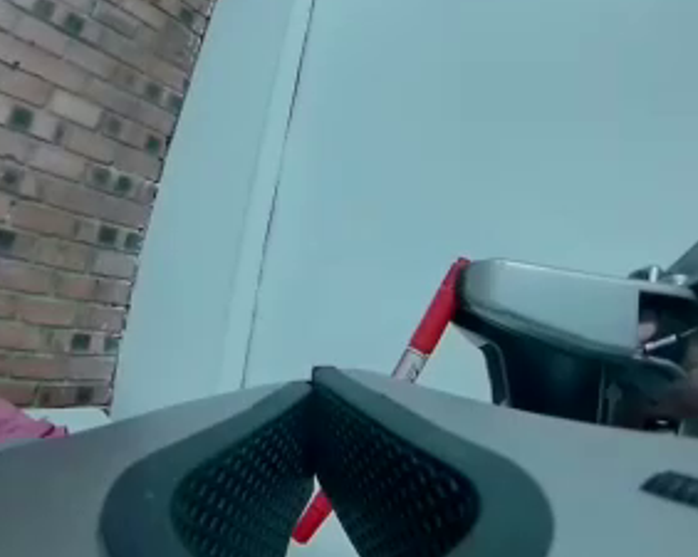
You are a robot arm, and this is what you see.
I need the actual distance from pixel (310,288) to pixel (558,152), not the on-screen one.
About 0.367 m
Okay, pixel (231,167) versus pixel (585,263): which one's closer to the camera?
Pixel (585,263)
Let me know whether pixel (310,288) is farther from the camera than 0.4 m.
Yes
Which is closer to where the photo was taken from, pixel (397,412) or pixel (558,152)?
Pixel (397,412)
Between pixel (231,167) and pixel (585,263), what's the distance?
About 0.591 m
What's the distance from my viewpoint to pixel (285,392)?
About 0.106 m
